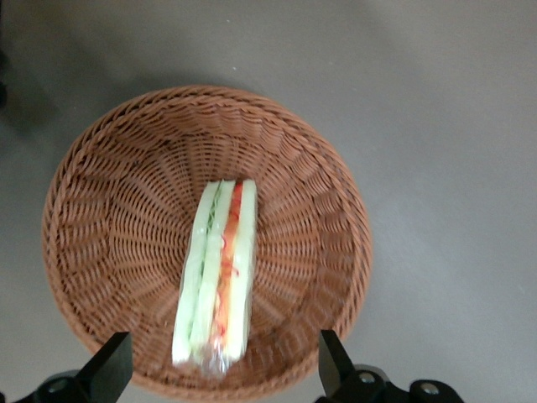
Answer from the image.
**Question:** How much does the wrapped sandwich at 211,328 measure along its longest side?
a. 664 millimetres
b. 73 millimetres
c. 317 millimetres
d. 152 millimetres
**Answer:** d. 152 millimetres

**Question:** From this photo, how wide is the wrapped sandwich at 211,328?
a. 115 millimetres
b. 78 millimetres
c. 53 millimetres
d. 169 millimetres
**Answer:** c. 53 millimetres

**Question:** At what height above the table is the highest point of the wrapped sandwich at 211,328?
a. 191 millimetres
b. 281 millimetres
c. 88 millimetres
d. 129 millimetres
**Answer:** d. 129 millimetres

